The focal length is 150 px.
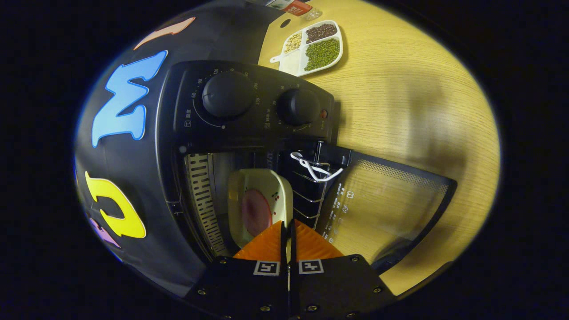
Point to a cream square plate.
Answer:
(268, 186)

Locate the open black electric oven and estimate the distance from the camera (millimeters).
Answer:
[249, 106], 88 millimeters

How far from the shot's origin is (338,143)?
7.12 inches

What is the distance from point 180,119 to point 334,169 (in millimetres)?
136

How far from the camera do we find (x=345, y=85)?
0.497 ft

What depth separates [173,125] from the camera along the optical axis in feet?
0.224

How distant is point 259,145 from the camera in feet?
0.369

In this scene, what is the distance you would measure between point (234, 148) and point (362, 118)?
0.145 m

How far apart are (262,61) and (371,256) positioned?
57.8 cm

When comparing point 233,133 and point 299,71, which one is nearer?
point 233,133

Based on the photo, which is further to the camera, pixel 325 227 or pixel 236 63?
pixel 325 227

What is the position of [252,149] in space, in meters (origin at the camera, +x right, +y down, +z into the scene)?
(-0.027, -0.012, 0.111)

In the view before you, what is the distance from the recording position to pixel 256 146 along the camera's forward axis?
112 mm

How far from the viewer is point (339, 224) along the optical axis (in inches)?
7.21

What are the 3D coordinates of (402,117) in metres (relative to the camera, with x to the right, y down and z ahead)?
(0.122, -0.055, 0.104)

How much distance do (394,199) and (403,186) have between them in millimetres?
20

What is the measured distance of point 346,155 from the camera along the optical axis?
0.434 feet

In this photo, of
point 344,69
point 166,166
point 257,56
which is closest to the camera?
point 166,166

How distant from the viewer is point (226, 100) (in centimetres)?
7.5
